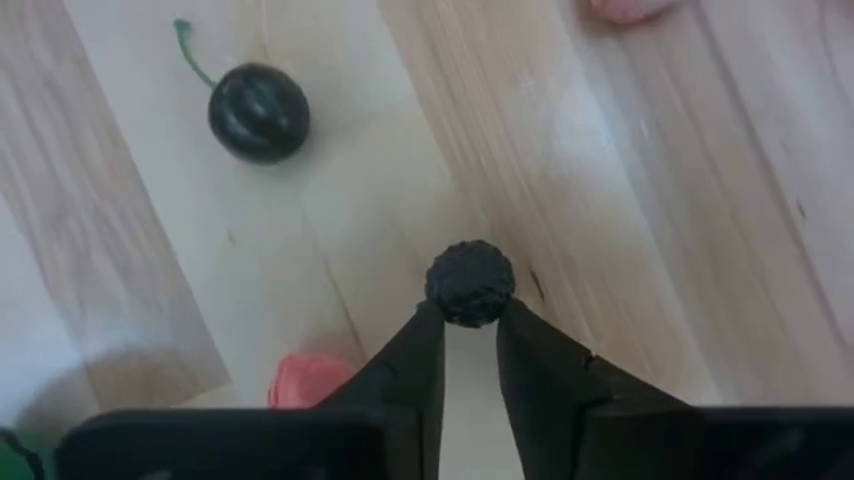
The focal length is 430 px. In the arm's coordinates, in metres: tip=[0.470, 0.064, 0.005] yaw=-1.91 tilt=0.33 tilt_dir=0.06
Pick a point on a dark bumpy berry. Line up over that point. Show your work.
Dark bumpy berry: at (470, 279)
Going straight down, the gripper lands at: (469, 315)
Error right in the image ~ 0.000 m
Error up in the image ~ 0.009 m
Image right, in the arm's axes = (cos(yaw), sin(yaw)) = (cos(-1.91), sin(-1.91)) = (-0.333, -0.943)
Image up, in the arm's axes = (-sin(yaw), cos(yaw)) = (0.943, -0.333)
Move = error right * image right + error up * image up = 0.000 * (-0.333, -0.943) + 0.009 * (0.943, -0.333) = (0.008, -0.003) m
Target = tip + move = (0.470, 0.064) + (0.008, -0.003) = (0.478, 0.061) m
Distance to move = sqrt(0.008**2 + (-0.003)**2) = 0.009 m
Lined up before moving (within 0.02 m)? 0.009 < 0.02, so yes
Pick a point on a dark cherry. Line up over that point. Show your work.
Dark cherry: at (260, 112)
Going straight down, the gripper lands at: (469, 315)
Error right in the image ~ -0.053 m
Error up in the image ~ 0.050 m
Image right, in the arm's axes = (cos(yaw), sin(yaw)) = (cos(-1.91), sin(-1.91)) = (-0.333, -0.943)
Image up, in the arm's axes = (-sin(yaw), cos(yaw)) = (0.943, -0.333)
Move = error right * image right + error up * image up = -0.053 * (-0.333, -0.943) + 0.050 * (0.943, -0.333) = (0.065, 0.033) m
Target = tip + move = (0.470, 0.064) + (0.065, 0.033) = (0.535, 0.097) m
Distance to move = sqrt(0.065**2 + 0.033**2) = 0.073 m
Lined up before moving (within 0.02 m)? 0.073 >= 0.02, so no
